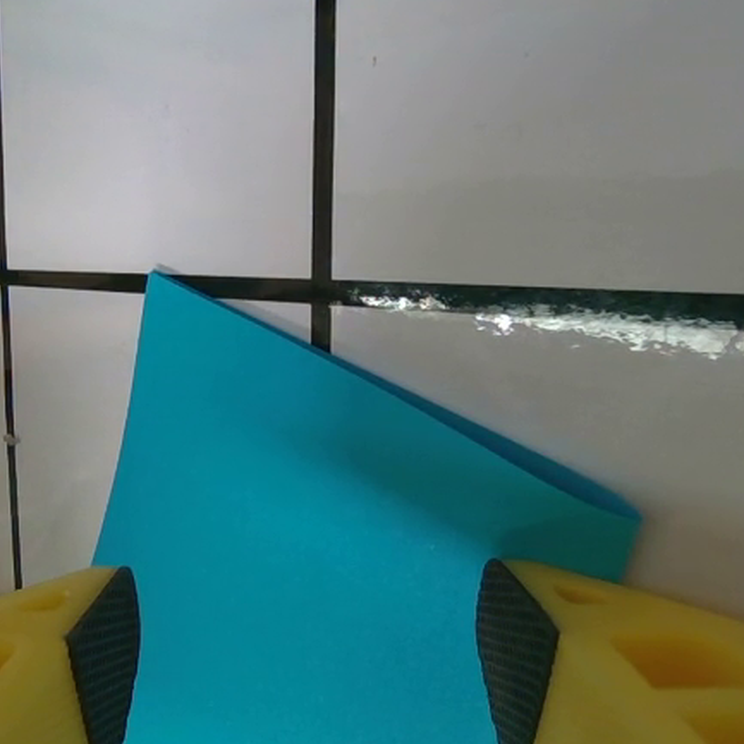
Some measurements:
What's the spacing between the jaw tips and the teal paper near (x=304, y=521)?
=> 0.9 inches
